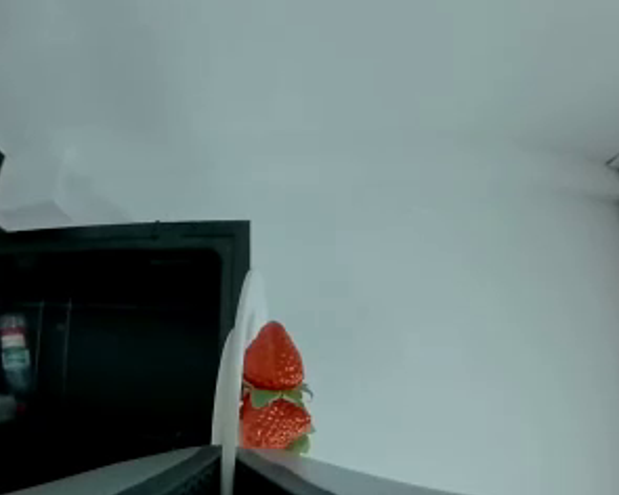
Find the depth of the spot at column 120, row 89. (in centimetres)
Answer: ~66.6 centimetres
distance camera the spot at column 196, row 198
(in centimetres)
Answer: ~79.7 centimetres
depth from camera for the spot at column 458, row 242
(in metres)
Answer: ~0.848 metres
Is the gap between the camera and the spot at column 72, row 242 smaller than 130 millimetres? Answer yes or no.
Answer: No
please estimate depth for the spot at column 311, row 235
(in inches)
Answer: ~31.5 inches
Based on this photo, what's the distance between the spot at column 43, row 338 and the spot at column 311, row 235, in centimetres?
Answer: ~64.1 centimetres
